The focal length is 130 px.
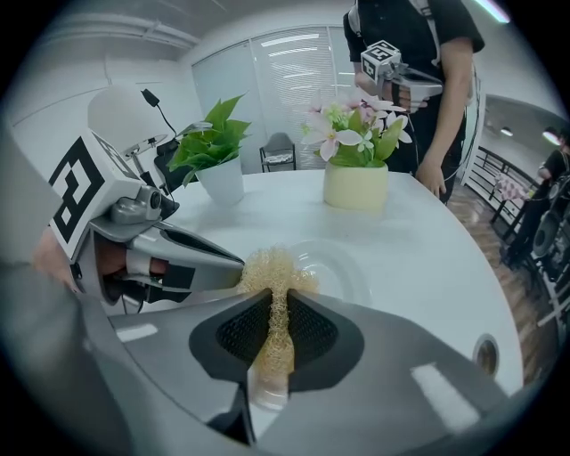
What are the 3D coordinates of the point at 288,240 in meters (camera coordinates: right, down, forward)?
(0.006, 0.023, 0.194)

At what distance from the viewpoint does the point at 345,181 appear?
0.20 m

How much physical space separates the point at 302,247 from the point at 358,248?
0.08 m

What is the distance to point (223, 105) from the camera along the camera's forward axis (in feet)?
0.64

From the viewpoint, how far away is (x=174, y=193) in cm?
44.3

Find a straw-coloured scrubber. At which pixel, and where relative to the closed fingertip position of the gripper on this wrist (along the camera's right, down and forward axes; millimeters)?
(272, 266), offset (-3, -18, 4)

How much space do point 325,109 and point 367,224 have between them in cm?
18.1

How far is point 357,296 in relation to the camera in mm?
121

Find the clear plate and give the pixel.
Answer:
(344, 266)

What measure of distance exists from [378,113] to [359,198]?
5.24 inches

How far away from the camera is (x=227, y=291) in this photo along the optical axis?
0.473 ft

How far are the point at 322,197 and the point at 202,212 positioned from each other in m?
0.28

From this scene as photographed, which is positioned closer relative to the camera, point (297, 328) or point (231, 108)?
point (297, 328)

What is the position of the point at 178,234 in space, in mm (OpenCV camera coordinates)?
(-106, 10, 116)

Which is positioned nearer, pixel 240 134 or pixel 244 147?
pixel 240 134

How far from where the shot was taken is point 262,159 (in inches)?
71.59

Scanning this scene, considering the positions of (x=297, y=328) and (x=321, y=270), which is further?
(x=321, y=270)

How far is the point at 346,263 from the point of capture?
153mm

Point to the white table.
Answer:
(427, 257)

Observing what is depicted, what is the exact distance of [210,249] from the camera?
0.432 ft
